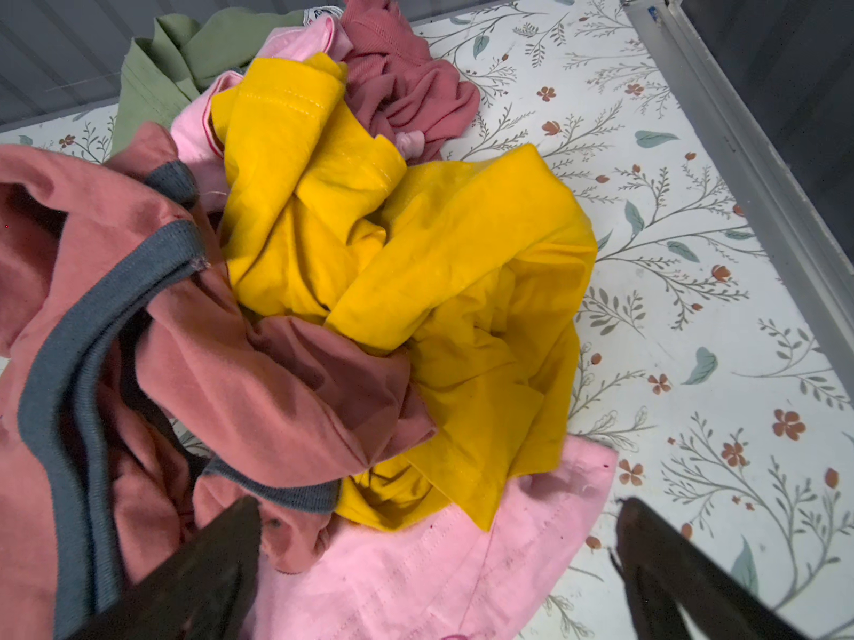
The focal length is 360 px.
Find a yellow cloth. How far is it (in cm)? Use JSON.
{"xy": [438, 258], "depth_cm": 18.5}
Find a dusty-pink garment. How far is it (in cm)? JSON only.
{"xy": [434, 581], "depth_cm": 19.2}
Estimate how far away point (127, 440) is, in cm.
17.3
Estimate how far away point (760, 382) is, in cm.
21.6
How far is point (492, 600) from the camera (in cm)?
18.7
